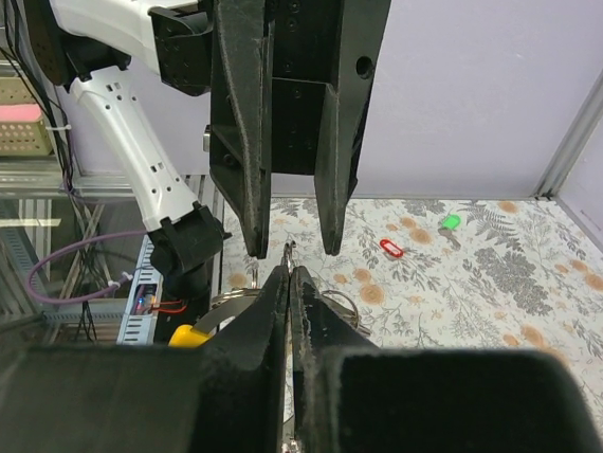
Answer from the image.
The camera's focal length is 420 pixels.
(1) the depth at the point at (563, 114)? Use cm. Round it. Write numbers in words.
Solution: eighty-four centimetres
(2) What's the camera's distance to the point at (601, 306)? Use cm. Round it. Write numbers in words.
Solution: sixty-eight centimetres
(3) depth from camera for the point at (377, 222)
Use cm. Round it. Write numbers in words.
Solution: seventy-eight centimetres
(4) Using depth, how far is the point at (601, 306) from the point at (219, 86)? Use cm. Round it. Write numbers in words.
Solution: seventy-four centimetres
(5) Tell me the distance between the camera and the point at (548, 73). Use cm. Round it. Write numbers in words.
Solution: seventy-seven centimetres
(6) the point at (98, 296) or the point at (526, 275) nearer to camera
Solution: the point at (98, 296)
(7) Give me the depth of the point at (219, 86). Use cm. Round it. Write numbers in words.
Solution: nineteen centimetres
